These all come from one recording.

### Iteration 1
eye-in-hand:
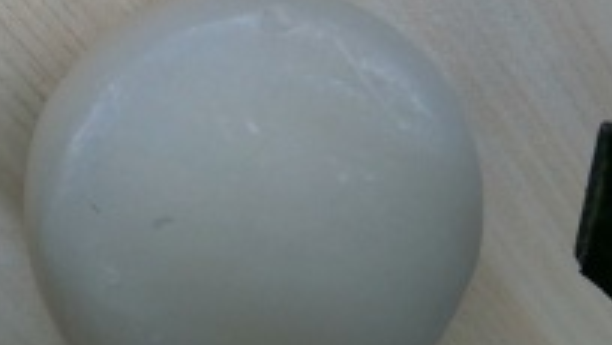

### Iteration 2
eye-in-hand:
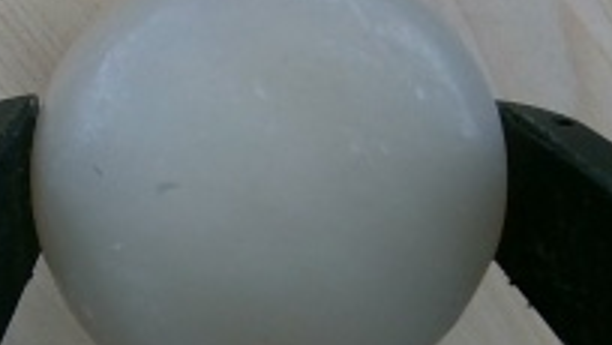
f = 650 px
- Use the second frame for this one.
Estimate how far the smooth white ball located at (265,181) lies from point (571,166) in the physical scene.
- About 3.7cm
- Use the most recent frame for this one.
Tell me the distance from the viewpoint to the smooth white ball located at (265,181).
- About 7.6cm
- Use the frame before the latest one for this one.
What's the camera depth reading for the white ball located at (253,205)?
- About 8.9cm
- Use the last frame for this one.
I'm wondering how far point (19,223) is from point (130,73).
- About 2.5cm
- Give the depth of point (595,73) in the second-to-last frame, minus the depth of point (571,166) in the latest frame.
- 5.6cm
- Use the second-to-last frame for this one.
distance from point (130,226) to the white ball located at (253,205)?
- About 1.7cm
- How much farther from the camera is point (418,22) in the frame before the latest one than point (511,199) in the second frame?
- 3.0cm
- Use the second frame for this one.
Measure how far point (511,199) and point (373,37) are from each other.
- About 3.4cm
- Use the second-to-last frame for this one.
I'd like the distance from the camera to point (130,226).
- About 8.5cm
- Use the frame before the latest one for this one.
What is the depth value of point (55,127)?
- About 8.6cm
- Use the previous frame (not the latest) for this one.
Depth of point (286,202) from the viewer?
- About 9.0cm
